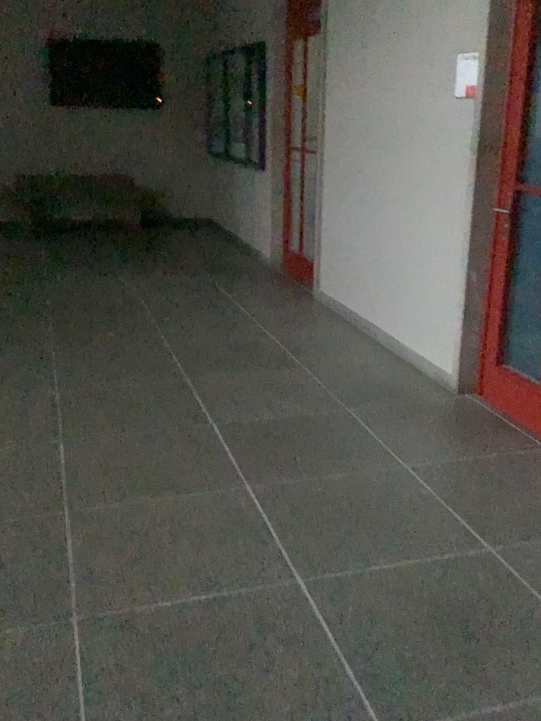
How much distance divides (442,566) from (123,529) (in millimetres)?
1109

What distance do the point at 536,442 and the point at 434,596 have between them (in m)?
1.37

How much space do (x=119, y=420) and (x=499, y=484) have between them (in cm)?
175

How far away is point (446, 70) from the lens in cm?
403

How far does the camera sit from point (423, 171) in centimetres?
435

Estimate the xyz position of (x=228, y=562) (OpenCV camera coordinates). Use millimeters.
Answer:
(-137, 664, 2637)

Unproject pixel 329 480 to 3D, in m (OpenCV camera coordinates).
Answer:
(0.24, 0.48, 3.21)

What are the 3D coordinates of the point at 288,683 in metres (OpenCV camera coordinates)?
(0.05, 0.84, 2.10)

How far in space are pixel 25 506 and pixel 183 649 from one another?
3.44 ft

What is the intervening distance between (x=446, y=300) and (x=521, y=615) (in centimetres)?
216

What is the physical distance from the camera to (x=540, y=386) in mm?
3602

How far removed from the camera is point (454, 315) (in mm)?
4122

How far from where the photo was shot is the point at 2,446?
11.5 feet

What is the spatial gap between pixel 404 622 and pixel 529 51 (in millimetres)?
2559

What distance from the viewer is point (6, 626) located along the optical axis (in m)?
2.32

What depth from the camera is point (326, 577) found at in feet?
8.38

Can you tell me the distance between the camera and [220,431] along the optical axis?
367cm

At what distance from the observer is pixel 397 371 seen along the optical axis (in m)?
4.57
